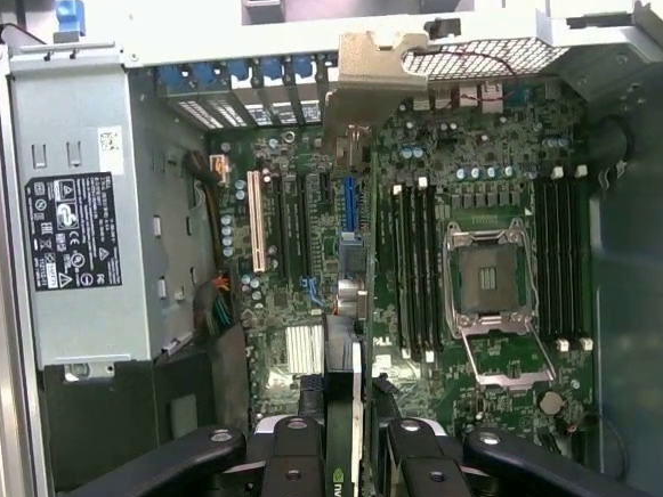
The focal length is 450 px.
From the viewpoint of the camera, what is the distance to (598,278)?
0.386m

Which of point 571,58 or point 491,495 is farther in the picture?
point 571,58

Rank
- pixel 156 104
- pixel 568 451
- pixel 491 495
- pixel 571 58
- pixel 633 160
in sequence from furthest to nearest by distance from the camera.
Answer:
pixel 568 451 → pixel 633 160 → pixel 571 58 → pixel 156 104 → pixel 491 495

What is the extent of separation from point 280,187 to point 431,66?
0.508 ft

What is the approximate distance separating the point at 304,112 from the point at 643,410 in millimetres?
343

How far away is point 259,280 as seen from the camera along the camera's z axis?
394 millimetres

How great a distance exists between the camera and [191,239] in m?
0.341

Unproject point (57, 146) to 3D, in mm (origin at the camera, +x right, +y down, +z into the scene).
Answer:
(-153, -57, 246)

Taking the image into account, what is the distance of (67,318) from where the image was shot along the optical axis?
25.1 centimetres

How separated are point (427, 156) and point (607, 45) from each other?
15.7 cm

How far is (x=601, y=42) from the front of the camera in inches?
10.04

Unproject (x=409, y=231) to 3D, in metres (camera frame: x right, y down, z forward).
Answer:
(0.067, -0.014, 0.392)

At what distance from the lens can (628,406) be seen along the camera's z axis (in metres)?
0.355

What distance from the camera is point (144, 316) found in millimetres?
252

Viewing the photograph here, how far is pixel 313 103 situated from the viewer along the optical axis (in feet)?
1.077

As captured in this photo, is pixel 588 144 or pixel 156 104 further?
pixel 588 144

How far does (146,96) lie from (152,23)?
18.6 centimetres
